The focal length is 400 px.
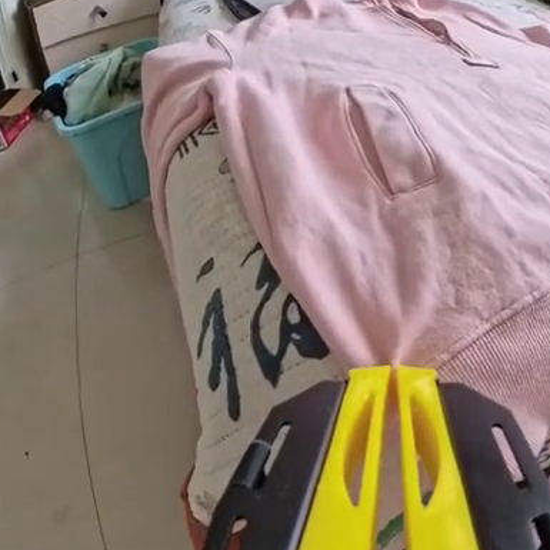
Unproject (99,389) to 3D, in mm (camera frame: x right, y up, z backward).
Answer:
(-356, -205, -759)

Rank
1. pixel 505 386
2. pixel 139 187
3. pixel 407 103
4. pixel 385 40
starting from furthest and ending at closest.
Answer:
pixel 139 187, pixel 385 40, pixel 407 103, pixel 505 386

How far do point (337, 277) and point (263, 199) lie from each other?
0.08 metres

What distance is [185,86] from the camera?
459 mm

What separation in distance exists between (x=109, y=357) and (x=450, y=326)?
76.7 cm

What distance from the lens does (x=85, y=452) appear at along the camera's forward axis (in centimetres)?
68.0

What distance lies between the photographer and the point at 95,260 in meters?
0.99

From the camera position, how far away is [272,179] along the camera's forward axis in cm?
26.4

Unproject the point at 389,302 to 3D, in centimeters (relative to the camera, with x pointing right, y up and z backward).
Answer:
(5.6, -1.3, -19.5)

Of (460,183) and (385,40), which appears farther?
(385,40)

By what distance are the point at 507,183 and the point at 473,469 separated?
234 millimetres

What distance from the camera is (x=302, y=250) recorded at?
0.722ft

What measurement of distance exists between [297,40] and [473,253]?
412 mm

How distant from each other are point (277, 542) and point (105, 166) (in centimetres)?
106.6

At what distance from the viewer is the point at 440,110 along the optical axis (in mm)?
330

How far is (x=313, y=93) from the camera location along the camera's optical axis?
0.36 m

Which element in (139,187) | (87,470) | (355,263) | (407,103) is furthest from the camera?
(139,187)

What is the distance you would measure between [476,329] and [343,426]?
0.12 metres

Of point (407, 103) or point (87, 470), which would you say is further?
point (87, 470)

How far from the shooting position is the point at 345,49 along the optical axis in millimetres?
455

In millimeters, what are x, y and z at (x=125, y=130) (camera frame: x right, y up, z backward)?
(-368, 346, -941)

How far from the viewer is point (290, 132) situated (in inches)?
11.81

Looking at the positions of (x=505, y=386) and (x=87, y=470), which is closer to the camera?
(x=505, y=386)
